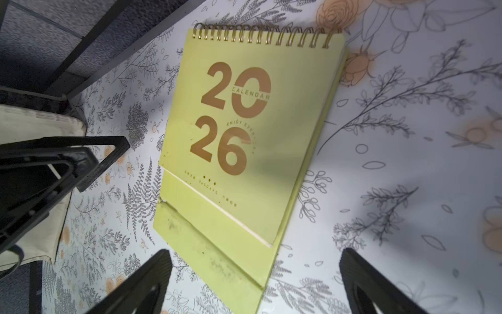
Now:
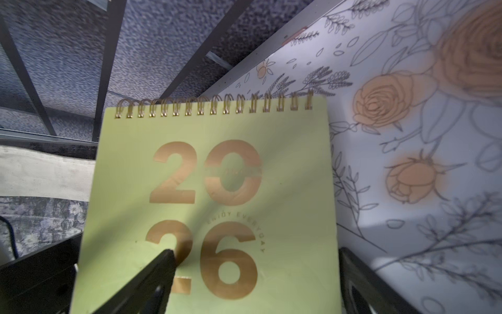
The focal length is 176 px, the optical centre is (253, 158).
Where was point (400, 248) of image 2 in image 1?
[344, 118]
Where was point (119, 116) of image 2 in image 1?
moved
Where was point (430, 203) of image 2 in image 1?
[364, 82]
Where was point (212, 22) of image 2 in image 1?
out of view
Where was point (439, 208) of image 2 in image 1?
[369, 84]
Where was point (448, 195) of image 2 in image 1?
[374, 74]
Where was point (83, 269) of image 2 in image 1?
moved
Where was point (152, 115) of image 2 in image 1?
moved
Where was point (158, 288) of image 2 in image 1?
on the gripper
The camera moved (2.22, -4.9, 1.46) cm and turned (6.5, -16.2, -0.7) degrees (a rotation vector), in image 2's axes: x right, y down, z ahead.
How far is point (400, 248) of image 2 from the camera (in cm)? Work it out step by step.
Match in image 1: (344, 118)
Lens distortion: small, but non-square pixels can throw off triangulation
Depth ≈ 8.0 cm
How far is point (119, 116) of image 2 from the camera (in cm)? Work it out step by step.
Match in image 1: it moved, so can't triangulate
Depth ≈ 11.7 cm
